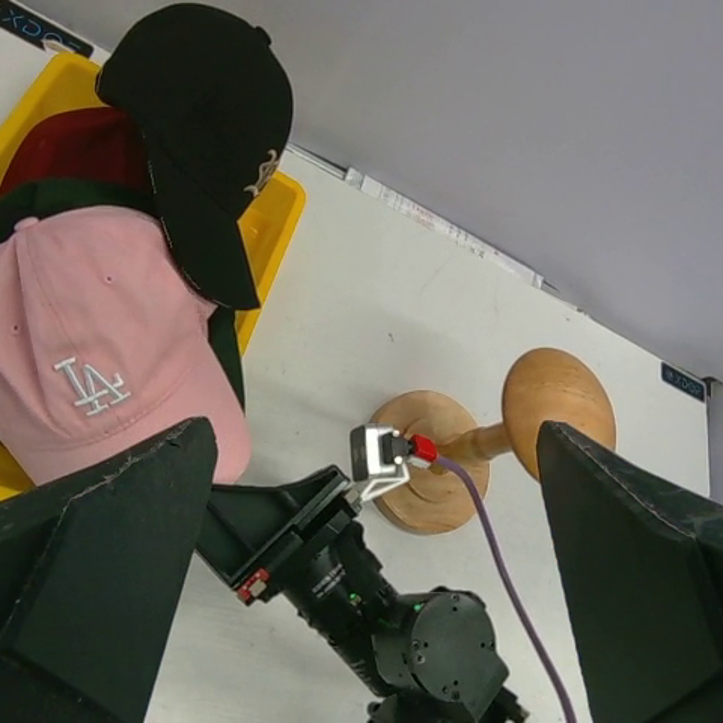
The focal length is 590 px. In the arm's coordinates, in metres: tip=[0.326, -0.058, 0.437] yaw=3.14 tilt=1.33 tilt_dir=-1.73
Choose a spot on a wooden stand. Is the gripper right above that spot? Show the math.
Wooden stand: pixel (549, 384)
Where the gripper would land: (112, 555)
Offset right in the image ~ 0.262 m
Offset up in the image ~ 0.124 m
Image right, in the arm's axes = (cos(yaw), sin(yaw)) = (cos(3.14), sin(3.14)) = (-1.000, 0.002)
Image up, in the arm's axes = (-sin(yaw), cos(yaw)) = (-0.002, -1.000)
Move = offset right * image right + offset up * image up = 0.262 * (-1.000, 0.002) + 0.124 * (-0.002, -1.000) = (-0.262, -0.123) m
Target = tip + move = (0.326, -0.058) + (-0.262, -0.123) = (0.064, -0.181) m
Length of the move = sqrt((-0.262)**2 + (-0.123)**2) = 0.289 m
Lined up (within 0.02 m)? 0.289 >= 0.02, so no
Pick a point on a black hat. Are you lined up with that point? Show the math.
Black hat: pixel (198, 76)
Where the gripper would land: (112, 555)
Offset right in the image ~ -0.029 m (measured parallel to the ground, though from here the point appears right of the landing spot)
Offset up in the image ~ 0.308 m
Image right, in the arm's axes = (cos(yaw), sin(yaw)) = (cos(3.14), sin(3.14)) = (-1.000, 0.002)
Image up, in the arm's axes = (-sin(yaw), cos(yaw)) = (-0.002, -1.000)
Move = offset right * image right + offset up * image up = -0.029 * (-1.000, 0.002) + 0.308 * (-0.002, -1.000) = (0.028, -0.308) m
Target = tip + move = (0.326, -0.058) + (0.028, -0.308) = (0.354, -0.366) m
Length of the move = sqrt(0.028**2 + (-0.308)**2) = 0.309 m
Lined up (within 0.02 m)? 0.309 >= 0.02, so no
